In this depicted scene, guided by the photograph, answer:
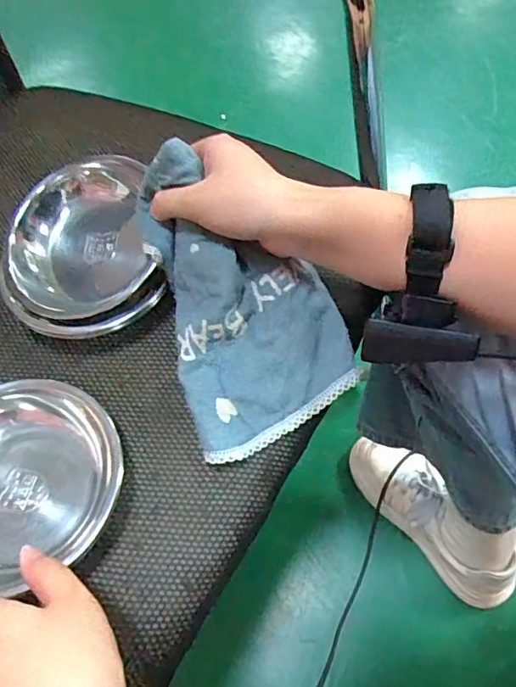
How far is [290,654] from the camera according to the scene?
28.67 inches

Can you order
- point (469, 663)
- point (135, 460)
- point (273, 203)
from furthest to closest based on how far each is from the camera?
point (469, 663) > point (135, 460) > point (273, 203)

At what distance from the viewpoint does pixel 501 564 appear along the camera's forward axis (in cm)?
66.2

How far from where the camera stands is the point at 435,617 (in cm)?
74.6

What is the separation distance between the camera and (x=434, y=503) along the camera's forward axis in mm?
686

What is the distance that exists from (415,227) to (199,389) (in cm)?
18.0

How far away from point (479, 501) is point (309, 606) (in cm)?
30.1

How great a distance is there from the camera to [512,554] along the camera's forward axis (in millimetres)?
660

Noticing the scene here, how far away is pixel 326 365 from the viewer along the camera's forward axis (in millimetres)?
391

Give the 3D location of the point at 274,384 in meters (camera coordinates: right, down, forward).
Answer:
(0.012, 0.029, 0.386)

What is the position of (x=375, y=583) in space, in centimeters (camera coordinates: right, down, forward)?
(16.7, 34.0, 77.4)

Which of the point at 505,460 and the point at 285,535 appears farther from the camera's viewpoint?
the point at 285,535

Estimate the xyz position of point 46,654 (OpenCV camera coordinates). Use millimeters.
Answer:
(-91, 134, 235)

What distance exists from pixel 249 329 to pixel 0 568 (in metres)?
0.22

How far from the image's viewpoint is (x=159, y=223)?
40.2cm

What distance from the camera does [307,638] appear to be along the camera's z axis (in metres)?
0.73

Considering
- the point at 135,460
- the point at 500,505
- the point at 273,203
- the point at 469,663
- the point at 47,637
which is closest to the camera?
the point at 47,637

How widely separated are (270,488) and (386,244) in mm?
183

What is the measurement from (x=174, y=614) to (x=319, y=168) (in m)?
0.40

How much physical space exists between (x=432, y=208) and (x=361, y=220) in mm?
42

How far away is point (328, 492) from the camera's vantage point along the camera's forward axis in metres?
0.82

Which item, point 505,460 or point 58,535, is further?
point 505,460

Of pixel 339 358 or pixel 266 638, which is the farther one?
pixel 266 638
